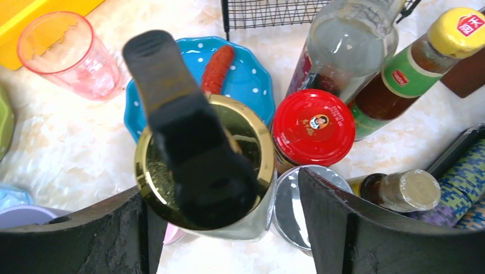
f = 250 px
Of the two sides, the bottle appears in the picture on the right.
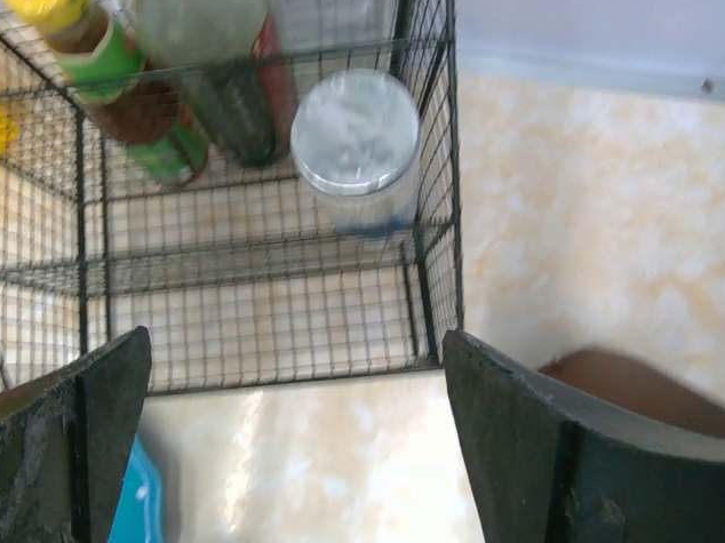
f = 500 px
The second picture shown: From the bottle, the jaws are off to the right as seen in the photo.
